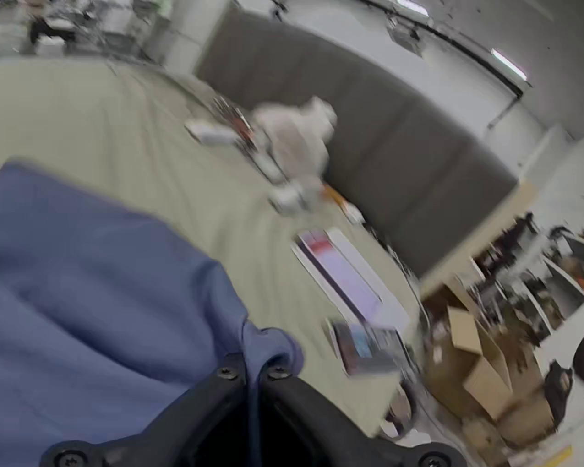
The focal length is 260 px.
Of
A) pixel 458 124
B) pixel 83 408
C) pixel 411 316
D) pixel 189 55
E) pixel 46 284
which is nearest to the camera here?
pixel 83 408

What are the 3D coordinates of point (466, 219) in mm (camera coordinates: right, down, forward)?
(410, -35, 526)

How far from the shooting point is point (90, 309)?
11.5 cm

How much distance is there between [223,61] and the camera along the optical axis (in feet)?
2.581

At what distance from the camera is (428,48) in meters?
4.695

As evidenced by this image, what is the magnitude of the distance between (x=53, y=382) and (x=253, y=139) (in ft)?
1.796

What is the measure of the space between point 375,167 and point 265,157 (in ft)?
0.916

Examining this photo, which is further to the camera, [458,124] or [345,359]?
[458,124]

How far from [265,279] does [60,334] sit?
0.219m

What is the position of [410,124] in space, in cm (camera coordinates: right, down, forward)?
(29.0, -25.9, 55.5)

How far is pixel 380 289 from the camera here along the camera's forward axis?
0.434 metres

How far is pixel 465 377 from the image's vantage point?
1043 mm

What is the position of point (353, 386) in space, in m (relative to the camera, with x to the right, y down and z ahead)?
(0.072, 0.163, 0.246)

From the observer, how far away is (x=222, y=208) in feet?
1.131

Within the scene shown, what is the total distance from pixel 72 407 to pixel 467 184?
706mm

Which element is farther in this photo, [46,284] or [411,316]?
[411,316]

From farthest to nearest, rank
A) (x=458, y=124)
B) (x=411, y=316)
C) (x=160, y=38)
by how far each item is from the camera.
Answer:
(x=160, y=38), (x=458, y=124), (x=411, y=316)

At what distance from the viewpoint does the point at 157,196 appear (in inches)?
11.19

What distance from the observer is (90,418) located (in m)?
0.079

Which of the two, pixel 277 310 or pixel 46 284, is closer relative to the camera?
pixel 46 284

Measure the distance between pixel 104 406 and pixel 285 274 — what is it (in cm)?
25.0

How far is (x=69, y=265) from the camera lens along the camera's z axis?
4.86 inches

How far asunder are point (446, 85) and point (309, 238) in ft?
21.901
